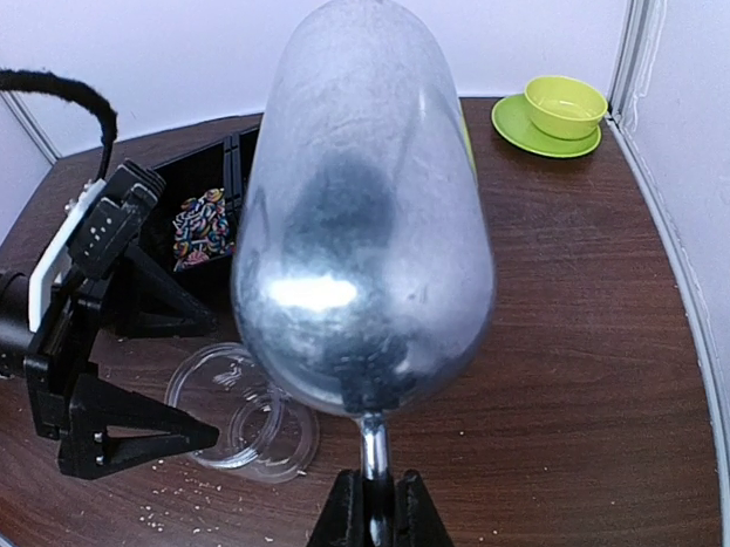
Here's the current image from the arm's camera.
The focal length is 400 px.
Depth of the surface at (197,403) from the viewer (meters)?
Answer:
About 0.337 m.
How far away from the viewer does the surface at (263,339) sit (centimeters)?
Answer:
About 7.3 cm.
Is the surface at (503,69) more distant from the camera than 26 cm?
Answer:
Yes.
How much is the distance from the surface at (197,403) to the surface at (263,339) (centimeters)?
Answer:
About 31.7 cm.
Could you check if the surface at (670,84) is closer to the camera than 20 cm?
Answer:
No.
